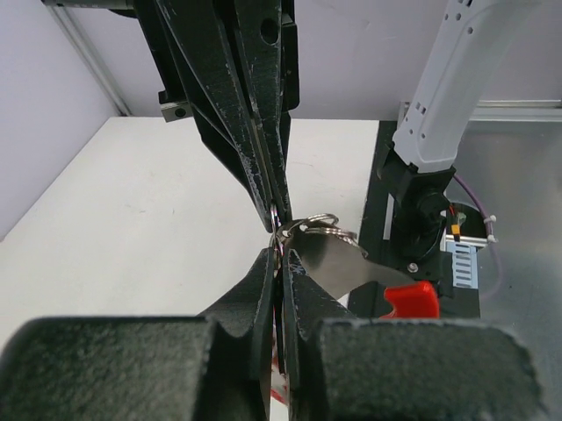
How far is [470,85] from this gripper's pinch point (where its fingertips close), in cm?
29.0

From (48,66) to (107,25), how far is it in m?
0.155

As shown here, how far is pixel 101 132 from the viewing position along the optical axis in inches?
34.10

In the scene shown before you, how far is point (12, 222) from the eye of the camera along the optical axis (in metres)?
0.715

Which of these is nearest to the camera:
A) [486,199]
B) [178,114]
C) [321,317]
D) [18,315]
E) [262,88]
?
[321,317]

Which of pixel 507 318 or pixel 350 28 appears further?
pixel 350 28

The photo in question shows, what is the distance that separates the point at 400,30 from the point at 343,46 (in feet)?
0.343

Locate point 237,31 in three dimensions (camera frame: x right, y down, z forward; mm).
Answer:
(-18, -73, 135)

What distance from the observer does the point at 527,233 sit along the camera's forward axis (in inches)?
18.82

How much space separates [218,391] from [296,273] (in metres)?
0.076

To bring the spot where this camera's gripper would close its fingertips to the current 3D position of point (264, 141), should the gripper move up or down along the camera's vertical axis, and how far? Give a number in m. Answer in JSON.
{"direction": "up", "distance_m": 0.048}

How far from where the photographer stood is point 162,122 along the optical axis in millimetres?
835

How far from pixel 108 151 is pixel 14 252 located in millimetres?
288

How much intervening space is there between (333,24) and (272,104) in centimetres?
57.6

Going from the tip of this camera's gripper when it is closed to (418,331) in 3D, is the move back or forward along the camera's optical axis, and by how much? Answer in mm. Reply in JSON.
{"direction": "back", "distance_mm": 116}

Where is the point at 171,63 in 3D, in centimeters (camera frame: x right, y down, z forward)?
(-5.5, -7.6, 17.0)

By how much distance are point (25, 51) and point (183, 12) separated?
0.794 m

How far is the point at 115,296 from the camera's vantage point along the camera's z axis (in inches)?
21.74

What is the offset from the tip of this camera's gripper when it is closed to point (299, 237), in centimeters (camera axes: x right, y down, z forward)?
(0.9, -0.8, 0.6)

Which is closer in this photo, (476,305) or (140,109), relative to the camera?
(476,305)

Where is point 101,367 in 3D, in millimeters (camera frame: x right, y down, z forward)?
(-17, 14, 31)

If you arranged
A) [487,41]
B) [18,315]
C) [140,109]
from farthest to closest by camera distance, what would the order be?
[140,109] > [18,315] > [487,41]

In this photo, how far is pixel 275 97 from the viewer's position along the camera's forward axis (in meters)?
0.141

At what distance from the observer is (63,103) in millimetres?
785

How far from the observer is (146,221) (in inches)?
25.25

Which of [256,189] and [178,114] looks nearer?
[256,189]

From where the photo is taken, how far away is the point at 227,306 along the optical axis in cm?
8.5
